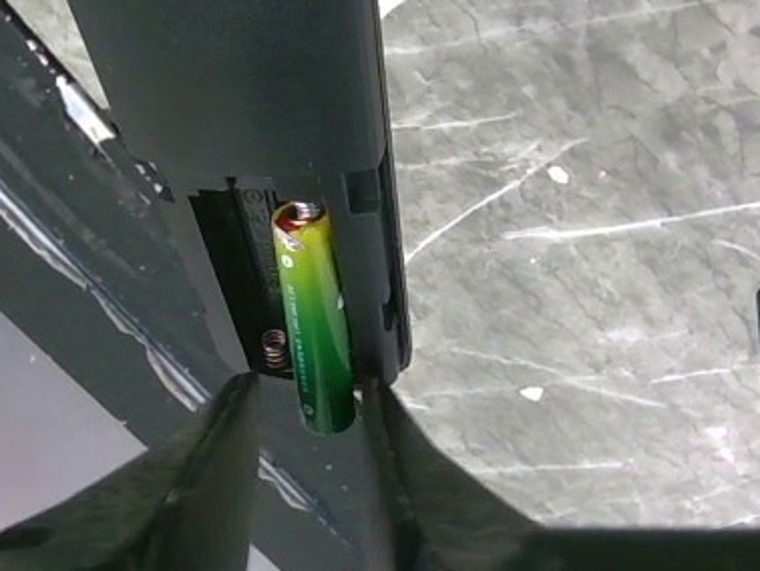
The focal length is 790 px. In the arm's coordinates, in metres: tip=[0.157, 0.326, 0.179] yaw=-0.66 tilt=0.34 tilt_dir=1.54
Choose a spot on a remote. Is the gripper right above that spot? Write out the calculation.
Remote: pixel (218, 17)
Spot straight below the gripper: (307, 386)
Gap right in the picture ≈ -0.003 m
Gap up in the picture ≈ 0.074 m
Picture right, in the arm's axes = (cos(yaw), sin(yaw)) = (cos(-0.66), sin(-0.66)) = (0.790, -0.613)
Picture up, in the arm's axes = (-sin(yaw), cos(yaw)) = (0.613, 0.790)
Move = gap right × picture right + gap up × picture up = -0.003 × (0.790, -0.613) + 0.074 × (0.613, 0.790) = (0.043, 0.060) m
New position = tip + move = (0.157, 0.326) + (0.043, 0.060) = (0.200, 0.386) m
Distance to move = √(0.043² + 0.060²) = 0.074 m
Lined up (within 0.02 m)? 0.074 ≥ 0.02, so no
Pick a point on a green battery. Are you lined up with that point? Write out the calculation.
Green battery: pixel (316, 318)
Spot straight below the gripper: (307, 386)
Gap right in the picture ≈ 0.004 m
Gap up in the picture ≈ 0.024 m
Picture right, in the arm's axes = (cos(yaw), sin(yaw)) = (cos(-0.66), sin(-0.66)) = (0.790, -0.613)
Picture up, in the arm's axes = (-sin(yaw), cos(yaw)) = (0.613, 0.790)
Move = gap right × picture right + gap up × picture up = 0.004 × (0.790, -0.613) + 0.024 × (0.613, 0.790) = (0.018, 0.017) m
New position = tip + move = (0.157, 0.326) + (0.018, 0.017) = (0.175, 0.343) m
Distance to move = √(0.018² + 0.017²) = 0.025 m
Lined up (within 0.02 m)? 0.025 ≥ 0.02, so no
